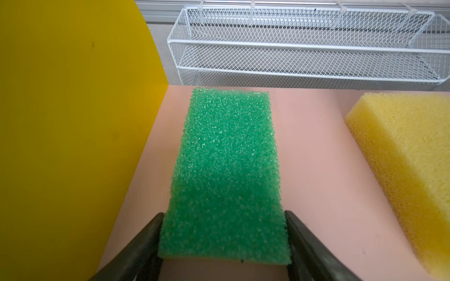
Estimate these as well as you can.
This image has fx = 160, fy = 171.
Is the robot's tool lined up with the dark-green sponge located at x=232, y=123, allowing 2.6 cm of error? no
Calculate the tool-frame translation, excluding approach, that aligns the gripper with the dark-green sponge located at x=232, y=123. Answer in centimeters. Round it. 1 cm to the right; 4 cm up
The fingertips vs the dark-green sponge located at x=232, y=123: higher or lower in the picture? lower
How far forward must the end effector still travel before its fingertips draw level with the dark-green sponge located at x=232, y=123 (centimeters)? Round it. approximately 4 cm
